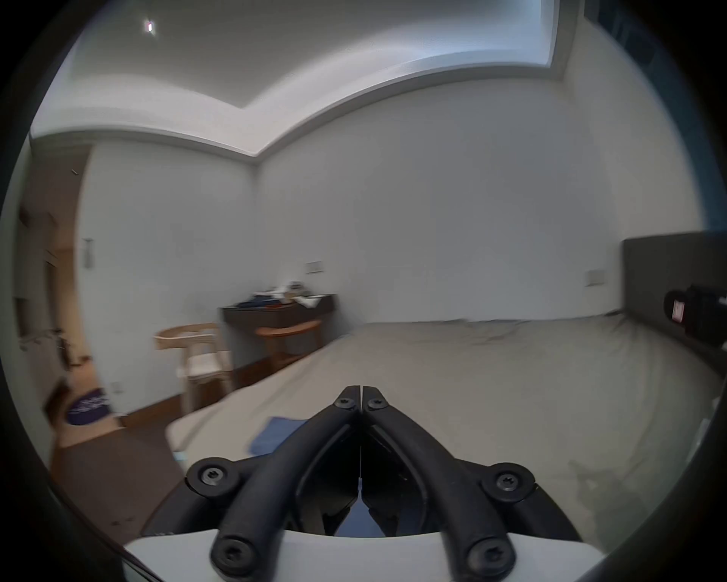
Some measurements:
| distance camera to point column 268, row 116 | 1.6 m |
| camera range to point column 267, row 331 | 1.3 m |
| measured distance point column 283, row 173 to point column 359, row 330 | 1.8 m |
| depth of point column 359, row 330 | 1.5 m |
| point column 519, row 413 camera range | 0.4 m |
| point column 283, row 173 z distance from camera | 1.9 m |
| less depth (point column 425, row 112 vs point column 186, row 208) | Point column 425, row 112 |
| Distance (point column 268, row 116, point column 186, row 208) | 1.2 m |
